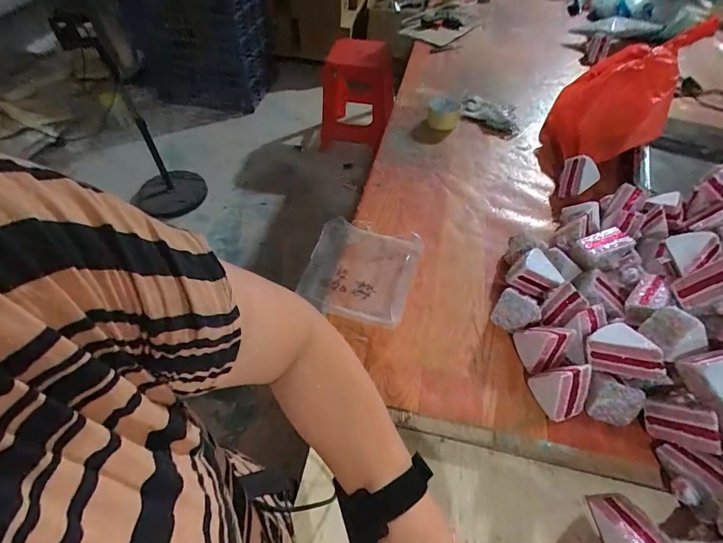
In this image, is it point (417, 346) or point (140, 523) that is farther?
point (417, 346)

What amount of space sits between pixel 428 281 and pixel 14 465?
611mm

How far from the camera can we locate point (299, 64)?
2.410 m

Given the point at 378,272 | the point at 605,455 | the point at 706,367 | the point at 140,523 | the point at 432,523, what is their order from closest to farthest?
the point at 140,523
the point at 432,523
the point at 706,367
the point at 605,455
the point at 378,272

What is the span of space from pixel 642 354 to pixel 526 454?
0.200 m

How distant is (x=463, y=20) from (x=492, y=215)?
0.829m

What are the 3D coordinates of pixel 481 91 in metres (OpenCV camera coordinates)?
(0.329, -0.494, 1.089)

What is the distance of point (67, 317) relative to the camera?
0.494ft

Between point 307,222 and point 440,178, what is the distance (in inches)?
52.60

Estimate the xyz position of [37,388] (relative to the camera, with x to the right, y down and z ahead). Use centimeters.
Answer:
(-11.3, 4.1, 13.8)

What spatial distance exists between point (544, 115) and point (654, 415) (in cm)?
77.6

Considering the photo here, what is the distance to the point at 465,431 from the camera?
0.551m

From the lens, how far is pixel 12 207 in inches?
5.71

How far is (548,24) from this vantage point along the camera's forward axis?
3.706 ft

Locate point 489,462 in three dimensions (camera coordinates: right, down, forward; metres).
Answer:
(0.174, 0.258, 0.540)

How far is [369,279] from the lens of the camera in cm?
70.8

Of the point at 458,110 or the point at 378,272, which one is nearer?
the point at 378,272

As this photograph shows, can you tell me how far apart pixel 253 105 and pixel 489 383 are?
240.3 centimetres

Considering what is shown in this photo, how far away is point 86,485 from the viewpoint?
0.492 feet

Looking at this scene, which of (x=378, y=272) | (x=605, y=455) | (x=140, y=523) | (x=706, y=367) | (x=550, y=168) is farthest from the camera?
(x=550, y=168)

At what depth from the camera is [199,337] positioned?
7.79 inches

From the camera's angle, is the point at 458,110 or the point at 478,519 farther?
the point at 458,110

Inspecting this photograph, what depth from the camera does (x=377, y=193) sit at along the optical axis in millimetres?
867
